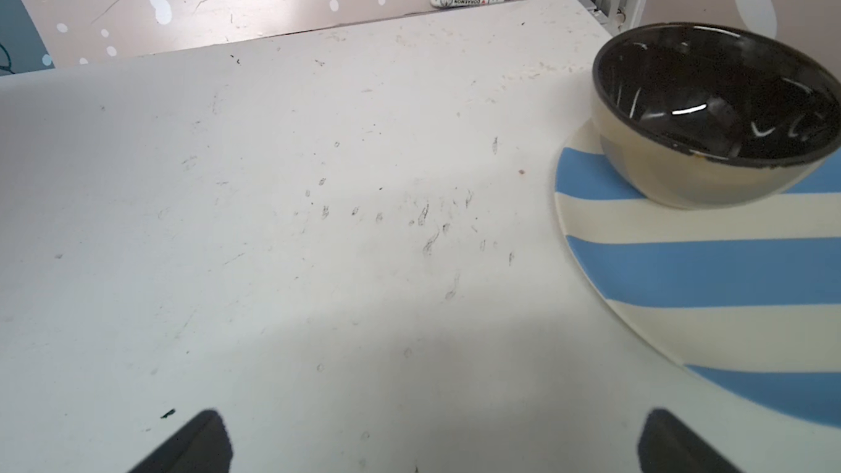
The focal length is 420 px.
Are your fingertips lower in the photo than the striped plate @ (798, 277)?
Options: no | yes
yes
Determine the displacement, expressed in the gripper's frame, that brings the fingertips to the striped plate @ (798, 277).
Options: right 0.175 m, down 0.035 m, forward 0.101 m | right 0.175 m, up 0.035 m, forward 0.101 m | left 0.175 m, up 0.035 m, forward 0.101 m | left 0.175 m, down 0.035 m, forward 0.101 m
right 0.175 m, down 0.035 m, forward 0.101 m
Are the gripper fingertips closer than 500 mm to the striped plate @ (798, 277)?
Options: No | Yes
Yes
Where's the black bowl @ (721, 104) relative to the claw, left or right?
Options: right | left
right
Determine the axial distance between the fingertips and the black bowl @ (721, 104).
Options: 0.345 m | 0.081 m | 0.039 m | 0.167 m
0.167 m
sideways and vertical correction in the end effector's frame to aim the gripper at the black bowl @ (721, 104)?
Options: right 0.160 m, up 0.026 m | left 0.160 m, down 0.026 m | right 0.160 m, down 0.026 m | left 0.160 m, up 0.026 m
right 0.160 m, up 0.026 m
